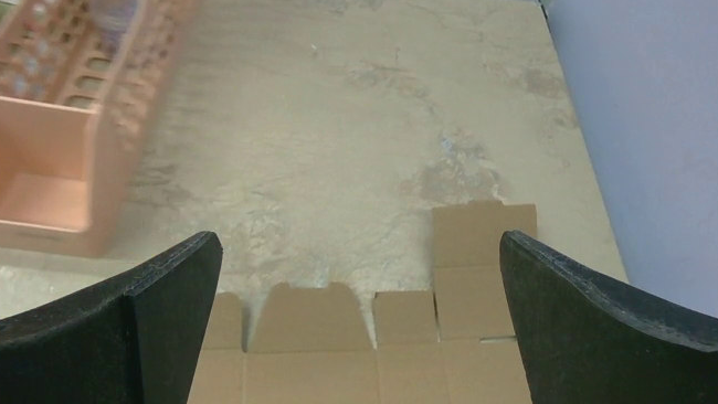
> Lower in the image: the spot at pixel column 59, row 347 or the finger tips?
the spot at pixel column 59, row 347
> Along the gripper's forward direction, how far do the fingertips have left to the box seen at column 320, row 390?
around 15 mm
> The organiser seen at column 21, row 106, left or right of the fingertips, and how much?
left: 219 mm
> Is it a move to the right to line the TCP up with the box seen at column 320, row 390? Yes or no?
no
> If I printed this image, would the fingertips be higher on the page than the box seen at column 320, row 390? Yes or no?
yes
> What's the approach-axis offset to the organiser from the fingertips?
around 153 mm
